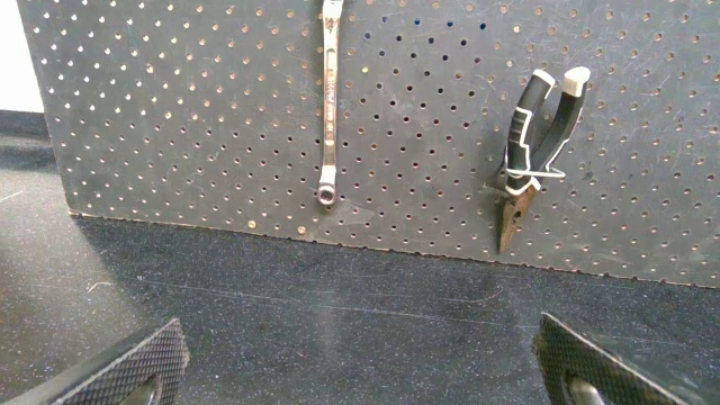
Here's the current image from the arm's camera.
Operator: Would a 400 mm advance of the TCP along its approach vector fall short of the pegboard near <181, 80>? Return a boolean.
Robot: false
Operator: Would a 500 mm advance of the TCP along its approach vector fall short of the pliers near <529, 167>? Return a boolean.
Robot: false
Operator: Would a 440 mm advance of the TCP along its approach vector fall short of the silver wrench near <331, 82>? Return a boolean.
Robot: false
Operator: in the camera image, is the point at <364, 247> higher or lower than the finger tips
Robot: In the camera image, the point at <364, 247> appears higher than the finger tips.
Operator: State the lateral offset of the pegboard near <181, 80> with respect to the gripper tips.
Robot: Best guess: 17.3 cm left.
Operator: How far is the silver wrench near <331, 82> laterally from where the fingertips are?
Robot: Approximately 3.4 cm left.
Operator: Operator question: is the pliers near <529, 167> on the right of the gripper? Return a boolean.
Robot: true
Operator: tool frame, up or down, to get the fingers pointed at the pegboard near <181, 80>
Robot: It's up.
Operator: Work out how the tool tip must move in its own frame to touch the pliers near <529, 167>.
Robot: The gripper should go 12.6 cm right, 2.8 cm down and 20.7 cm forward.
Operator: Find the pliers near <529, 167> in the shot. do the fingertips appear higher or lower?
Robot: The fingertips are lower in the shot.
